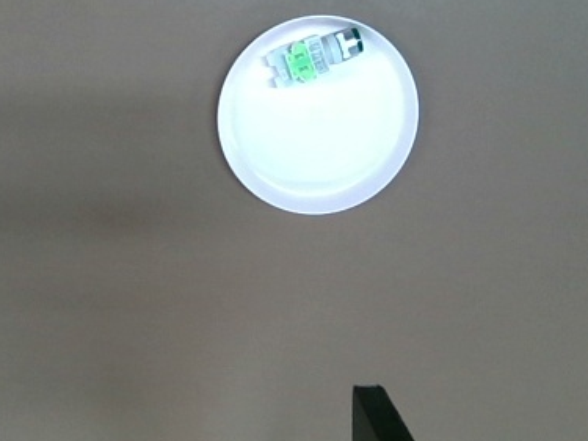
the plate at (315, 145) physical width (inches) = 7.3
